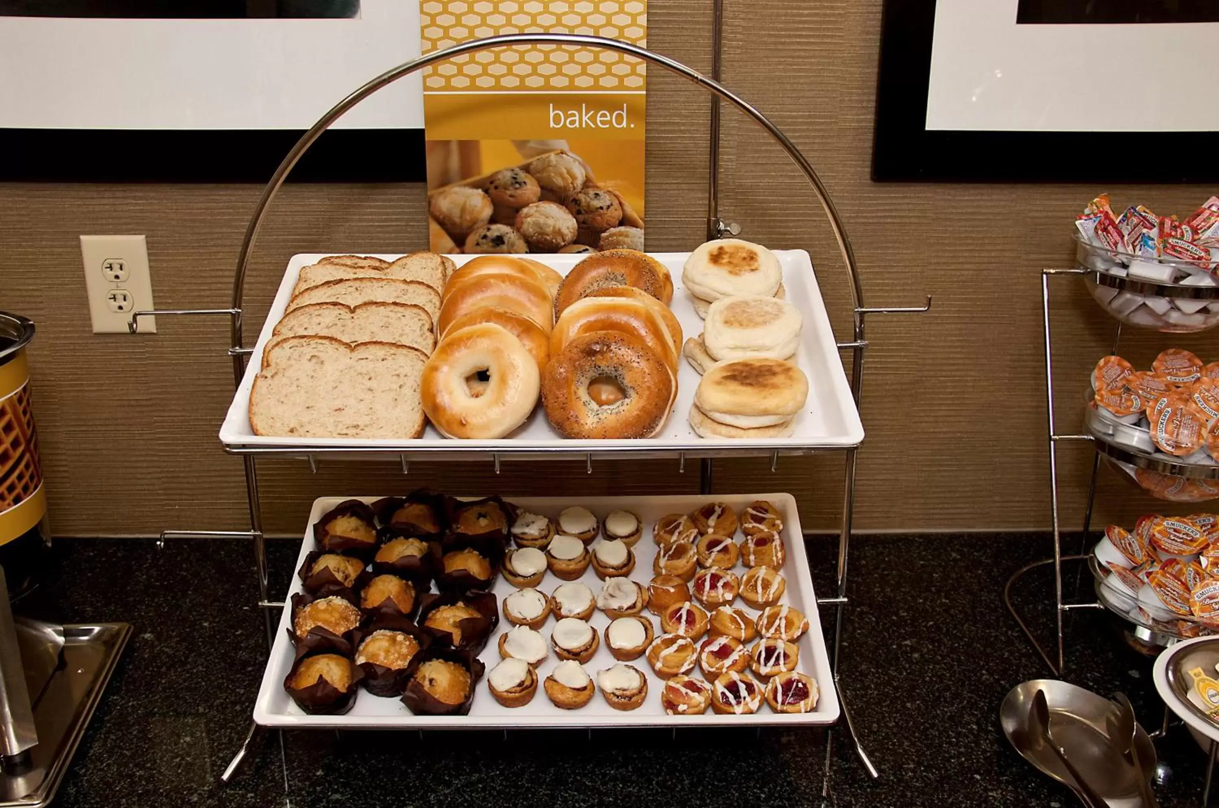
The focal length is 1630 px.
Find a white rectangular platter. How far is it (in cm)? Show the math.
Position in the image: (679, 435)
Edges: (231, 406), (845, 377)
Size in the image = √((845 − 231)² + (406 − 377)²) = 615 px
Actual size ≈ 51.6 cm
Distance = focal length × actual size / size in the image = 1630 × 51.6 / 615 = 136.8 cm
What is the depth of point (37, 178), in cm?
158.2
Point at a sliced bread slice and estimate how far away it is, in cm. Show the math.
Position in the image: (338, 390)
Edges: (250, 390), (418, 389)
Size in the image = √((418 − 250)² + (390 − 389)²) = 168 px
Actual size ≈ 14.2 cm
Distance = focal length × actual size / size in the image = 1630 × 14.2 / 168 = 137.8 cm
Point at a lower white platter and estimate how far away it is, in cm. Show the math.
Position in the image: (541, 708)
Edges: (259, 693), (814, 606)
Size in the image = √((814 − 259)² + (693 − 606)²) = 562 px
Actual size ≈ 47.6 cm
Distance = focal length × actual size / size in the image = 1630 × 47.6 / 562 = 138.1 cm
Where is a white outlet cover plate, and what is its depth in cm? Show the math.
Position in the image: (105, 285)
Edges: (110, 235), (126, 333)
Size in the image = √((126 − 110)² + (333 − 235)²) = 99 px
Actual size ≈ 9.8 cm
Distance = focal length × actual size / size in the image = 1630 × 9.8 / 99 = 161.4 cm
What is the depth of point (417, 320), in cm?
145.2
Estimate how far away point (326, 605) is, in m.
1.42
